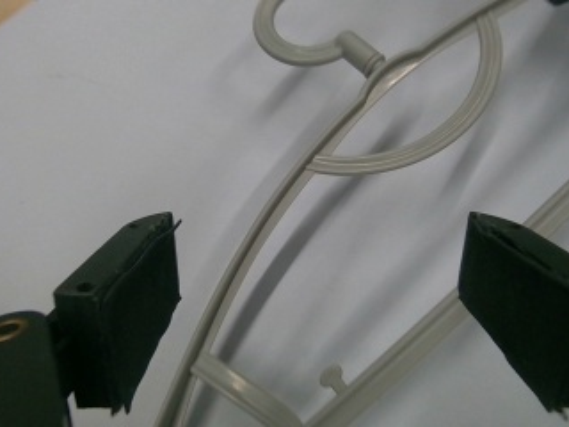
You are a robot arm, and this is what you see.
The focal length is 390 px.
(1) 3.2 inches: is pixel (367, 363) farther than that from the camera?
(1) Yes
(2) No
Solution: 1
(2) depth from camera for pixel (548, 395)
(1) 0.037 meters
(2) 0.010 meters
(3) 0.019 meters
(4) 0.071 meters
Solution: 4
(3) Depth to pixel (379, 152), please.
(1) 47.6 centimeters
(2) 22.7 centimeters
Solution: 2
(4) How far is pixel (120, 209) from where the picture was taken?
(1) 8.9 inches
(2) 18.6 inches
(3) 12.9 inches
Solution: 1
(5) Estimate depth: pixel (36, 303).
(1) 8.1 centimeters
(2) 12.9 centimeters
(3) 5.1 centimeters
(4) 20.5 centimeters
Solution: 4
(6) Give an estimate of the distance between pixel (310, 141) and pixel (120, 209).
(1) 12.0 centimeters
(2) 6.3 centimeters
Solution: 1
